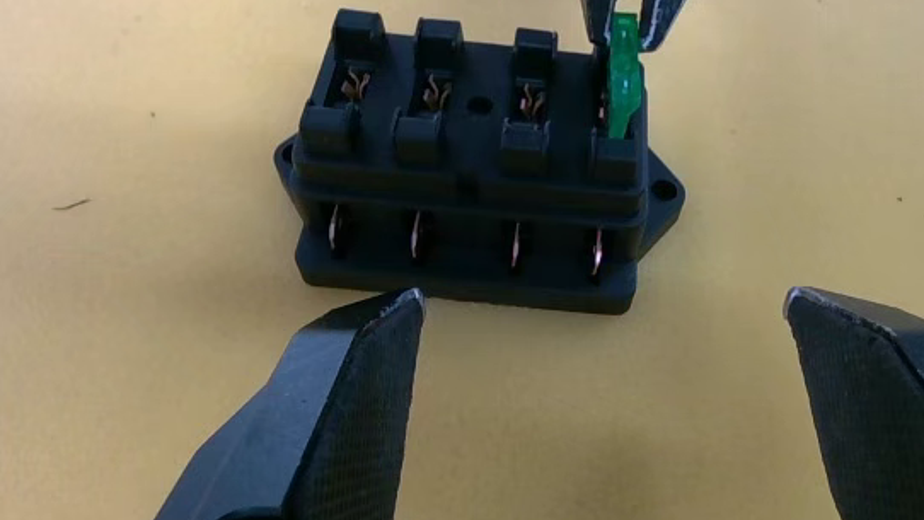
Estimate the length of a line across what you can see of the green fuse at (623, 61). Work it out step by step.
Physical size ≈ 2.2 cm
Endpoints: (623, 12), (623, 137)
Size in pixels = 137 - 12 = 125 px
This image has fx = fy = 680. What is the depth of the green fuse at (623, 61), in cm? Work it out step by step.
Depth = focal length × physical size / size in pixels = 680 × 2.2 / 125 = 12.0 cm
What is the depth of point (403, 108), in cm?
12.9
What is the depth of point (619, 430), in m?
0.124
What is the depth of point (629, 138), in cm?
12.3
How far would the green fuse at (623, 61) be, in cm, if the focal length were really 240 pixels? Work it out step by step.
Depth = focal length × physical size / size in pixels = 240 × 2.2 / 125 = 4.2 cm
